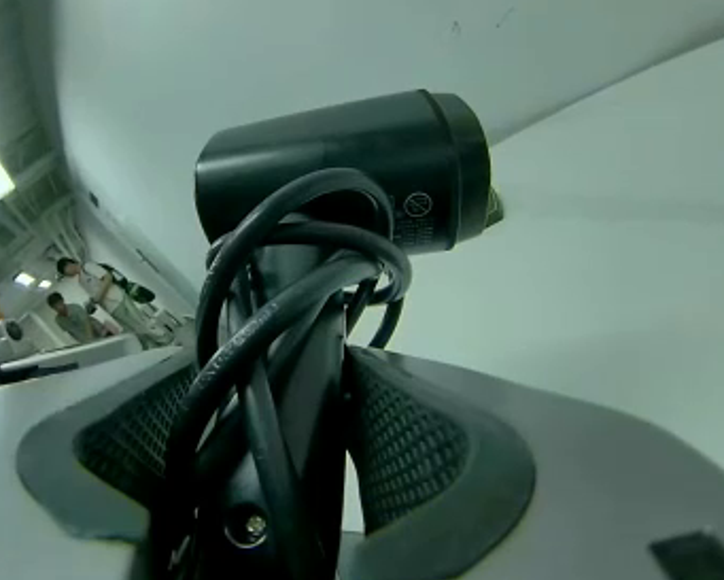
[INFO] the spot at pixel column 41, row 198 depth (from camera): 230.0 cm
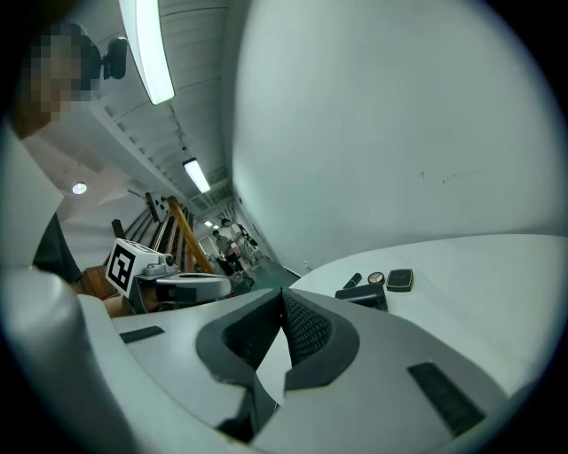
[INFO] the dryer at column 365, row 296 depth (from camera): 25.0 cm
